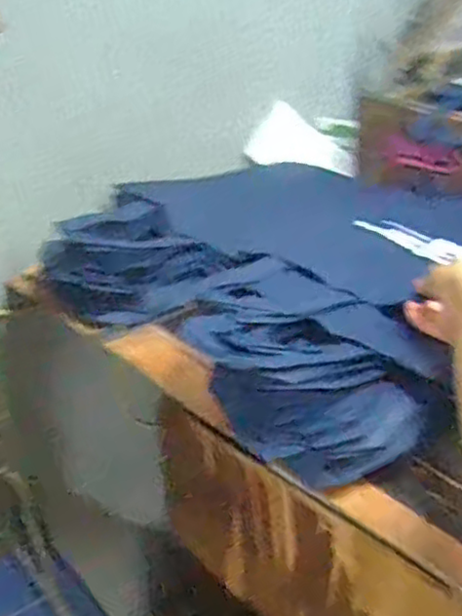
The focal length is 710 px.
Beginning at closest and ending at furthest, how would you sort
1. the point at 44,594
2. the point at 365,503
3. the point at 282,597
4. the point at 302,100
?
the point at 365,503 → the point at 44,594 → the point at 282,597 → the point at 302,100

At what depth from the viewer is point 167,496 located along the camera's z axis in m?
1.224

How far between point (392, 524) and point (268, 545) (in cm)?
54.3

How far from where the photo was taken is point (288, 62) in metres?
1.133

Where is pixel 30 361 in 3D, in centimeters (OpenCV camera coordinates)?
(-33.5, 9.1, 121.8)

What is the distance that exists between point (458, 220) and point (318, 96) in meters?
0.308

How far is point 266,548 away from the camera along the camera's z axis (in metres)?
1.040

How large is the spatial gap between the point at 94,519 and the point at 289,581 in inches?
15.92

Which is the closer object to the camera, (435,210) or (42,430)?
(435,210)

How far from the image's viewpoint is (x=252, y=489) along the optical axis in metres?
1.016

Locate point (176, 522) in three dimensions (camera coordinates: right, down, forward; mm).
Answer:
(-94, 374, 1224)

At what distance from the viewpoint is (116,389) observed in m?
1.210

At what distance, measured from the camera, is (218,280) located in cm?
81.1

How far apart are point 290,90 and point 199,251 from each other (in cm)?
45.5

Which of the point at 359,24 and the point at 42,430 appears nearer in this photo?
the point at 359,24

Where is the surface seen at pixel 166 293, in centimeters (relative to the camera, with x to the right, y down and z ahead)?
(-7.2, -1.5, 80.2)

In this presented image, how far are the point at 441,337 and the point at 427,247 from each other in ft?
0.787

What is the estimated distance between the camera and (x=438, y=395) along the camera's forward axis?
0.556 metres

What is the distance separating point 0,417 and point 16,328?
420mm

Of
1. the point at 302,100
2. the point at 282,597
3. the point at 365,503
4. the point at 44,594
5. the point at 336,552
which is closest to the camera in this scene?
the point at 365,503

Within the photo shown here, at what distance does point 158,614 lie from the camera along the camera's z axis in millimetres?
1241

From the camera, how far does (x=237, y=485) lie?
104.0 centimetres

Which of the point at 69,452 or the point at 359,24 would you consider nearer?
the point at 359,24
